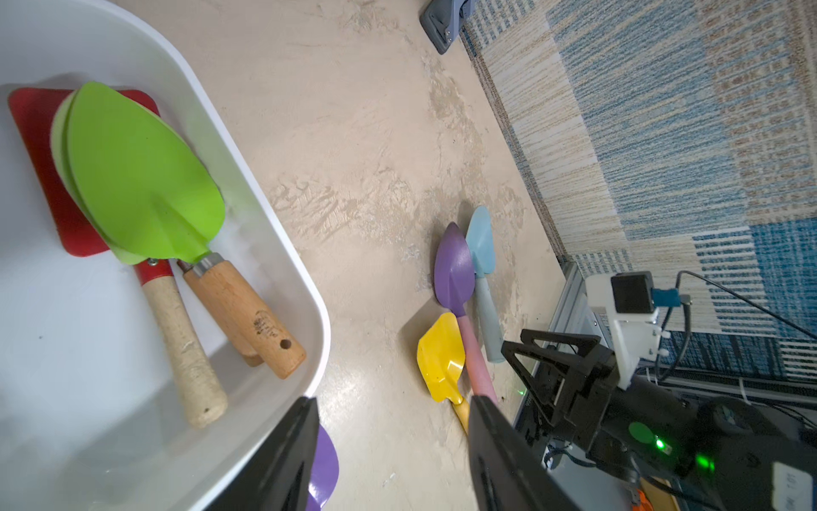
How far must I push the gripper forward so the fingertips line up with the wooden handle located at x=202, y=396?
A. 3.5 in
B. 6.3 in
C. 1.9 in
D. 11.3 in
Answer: C
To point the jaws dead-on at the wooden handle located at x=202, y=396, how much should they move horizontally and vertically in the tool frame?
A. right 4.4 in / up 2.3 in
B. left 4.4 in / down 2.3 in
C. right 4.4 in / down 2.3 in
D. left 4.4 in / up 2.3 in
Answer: B
